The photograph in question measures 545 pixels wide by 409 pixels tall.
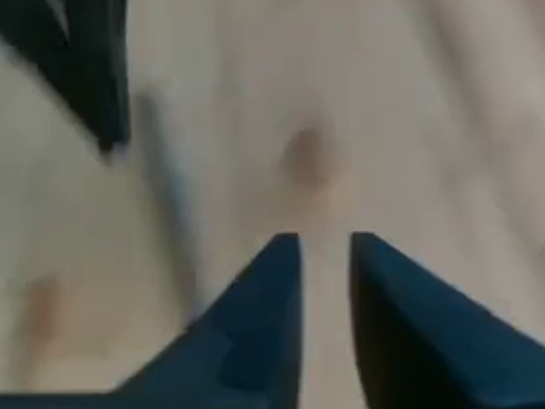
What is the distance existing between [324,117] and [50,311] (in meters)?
0.13

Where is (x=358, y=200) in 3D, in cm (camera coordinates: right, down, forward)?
(3.3, -0.2, 24.5)

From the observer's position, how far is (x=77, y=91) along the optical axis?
0.670 feet

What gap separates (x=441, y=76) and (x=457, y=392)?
0.773 feet

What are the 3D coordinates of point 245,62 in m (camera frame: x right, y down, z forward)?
(-0.013, -0.068, 0.302)

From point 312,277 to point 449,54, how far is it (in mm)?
129

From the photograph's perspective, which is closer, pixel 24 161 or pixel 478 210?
pixel 478 210

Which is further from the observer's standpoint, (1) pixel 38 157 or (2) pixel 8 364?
(1) pixel 38 157

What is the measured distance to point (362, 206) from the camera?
0.797 ft

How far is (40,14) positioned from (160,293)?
0.10 metres

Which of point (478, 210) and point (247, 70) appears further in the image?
point (247, 70)

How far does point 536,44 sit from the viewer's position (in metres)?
0.28

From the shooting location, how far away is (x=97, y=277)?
0.24 m

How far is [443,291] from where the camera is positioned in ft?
0.27

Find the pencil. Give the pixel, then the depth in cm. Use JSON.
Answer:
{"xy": [170, 210], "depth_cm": 25.4}

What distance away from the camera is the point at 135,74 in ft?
1.01

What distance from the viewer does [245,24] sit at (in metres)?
0.32

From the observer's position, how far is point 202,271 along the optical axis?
23.6 centimetres
